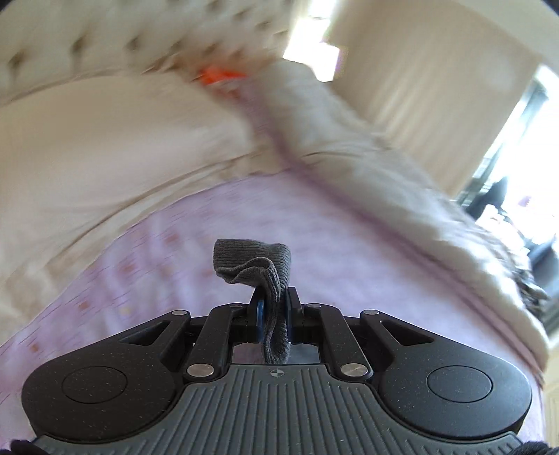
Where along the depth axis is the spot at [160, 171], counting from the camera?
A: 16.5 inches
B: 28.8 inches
A

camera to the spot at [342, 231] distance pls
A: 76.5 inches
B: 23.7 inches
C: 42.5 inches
B

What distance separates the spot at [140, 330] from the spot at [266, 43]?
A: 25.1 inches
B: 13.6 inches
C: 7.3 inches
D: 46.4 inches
D

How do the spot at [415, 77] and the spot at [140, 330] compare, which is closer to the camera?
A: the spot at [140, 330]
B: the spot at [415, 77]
A

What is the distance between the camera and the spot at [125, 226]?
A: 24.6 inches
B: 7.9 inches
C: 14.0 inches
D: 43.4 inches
C

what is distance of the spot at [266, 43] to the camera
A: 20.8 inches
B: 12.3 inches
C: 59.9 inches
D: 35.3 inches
D

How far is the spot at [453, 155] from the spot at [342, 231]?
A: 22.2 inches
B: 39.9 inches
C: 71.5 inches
C

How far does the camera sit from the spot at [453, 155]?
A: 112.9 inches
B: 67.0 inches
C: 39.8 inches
B

